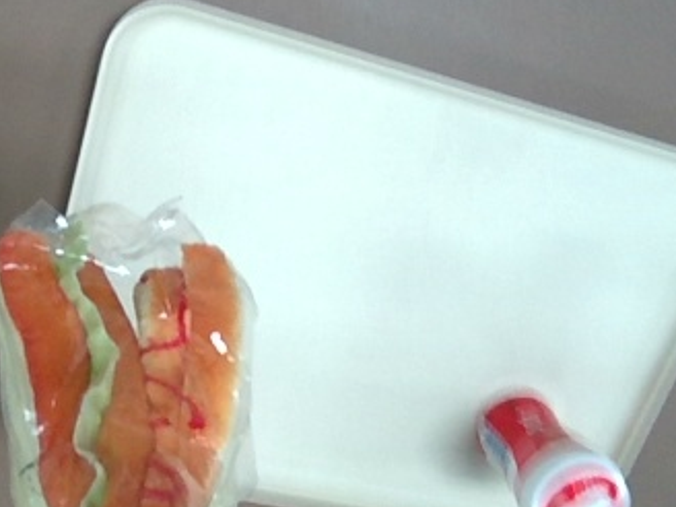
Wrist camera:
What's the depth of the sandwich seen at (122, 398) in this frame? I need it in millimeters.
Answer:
~124 mm
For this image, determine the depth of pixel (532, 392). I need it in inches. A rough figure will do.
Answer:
~20 in
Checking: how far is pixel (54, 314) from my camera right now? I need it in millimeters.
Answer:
~134 mm
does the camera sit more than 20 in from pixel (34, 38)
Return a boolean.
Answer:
False
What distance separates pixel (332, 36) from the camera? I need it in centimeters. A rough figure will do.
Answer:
~41 cm
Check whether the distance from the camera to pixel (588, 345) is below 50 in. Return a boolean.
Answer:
True
